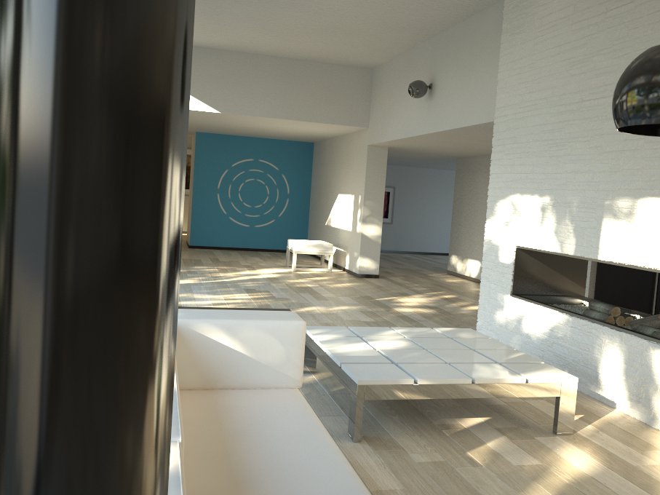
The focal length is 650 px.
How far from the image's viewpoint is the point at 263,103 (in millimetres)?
8943

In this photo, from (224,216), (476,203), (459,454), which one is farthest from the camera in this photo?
(224,216)

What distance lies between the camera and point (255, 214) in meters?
12.5

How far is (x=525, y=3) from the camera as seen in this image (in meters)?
5.11

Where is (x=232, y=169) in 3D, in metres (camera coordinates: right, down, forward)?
(-1.86, -1.50, 12.32)

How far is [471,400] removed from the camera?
3.90 m

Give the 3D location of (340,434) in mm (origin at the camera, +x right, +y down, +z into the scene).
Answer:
(50, 923, 3208)

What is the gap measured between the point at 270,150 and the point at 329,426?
9646mm

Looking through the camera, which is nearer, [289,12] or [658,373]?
[658,373]

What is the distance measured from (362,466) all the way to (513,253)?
9.21 feet

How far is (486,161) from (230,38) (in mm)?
4277

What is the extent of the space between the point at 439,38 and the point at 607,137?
3.44 metres

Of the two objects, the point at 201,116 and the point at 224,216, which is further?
the point at 224,216

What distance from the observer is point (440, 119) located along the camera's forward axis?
22.9 feet

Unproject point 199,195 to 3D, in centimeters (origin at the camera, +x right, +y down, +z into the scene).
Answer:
(-248, -99, 1220)

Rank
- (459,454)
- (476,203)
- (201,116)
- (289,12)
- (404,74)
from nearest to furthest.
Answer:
(459,454) < (289,12) < (404,74) < (201,116) < (476,203)

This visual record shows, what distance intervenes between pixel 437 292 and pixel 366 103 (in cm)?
293

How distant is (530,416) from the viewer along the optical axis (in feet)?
12.1

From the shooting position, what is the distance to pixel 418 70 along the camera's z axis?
25.1 feet

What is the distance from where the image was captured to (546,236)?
470cm

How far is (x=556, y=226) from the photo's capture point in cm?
460

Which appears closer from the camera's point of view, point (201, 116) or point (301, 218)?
point (201, 116)

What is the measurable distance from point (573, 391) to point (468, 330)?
1161 mm
